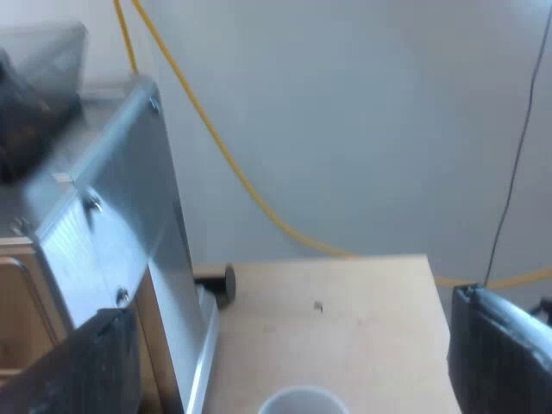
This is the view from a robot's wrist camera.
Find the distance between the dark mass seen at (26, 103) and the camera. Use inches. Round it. 13 inches
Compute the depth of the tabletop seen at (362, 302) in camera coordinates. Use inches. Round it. 27 inches
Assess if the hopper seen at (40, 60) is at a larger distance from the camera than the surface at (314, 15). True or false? false
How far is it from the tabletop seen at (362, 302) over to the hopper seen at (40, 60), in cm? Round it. 48 centimetres
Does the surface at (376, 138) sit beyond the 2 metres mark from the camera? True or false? false
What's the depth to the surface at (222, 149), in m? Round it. 1.18 metres
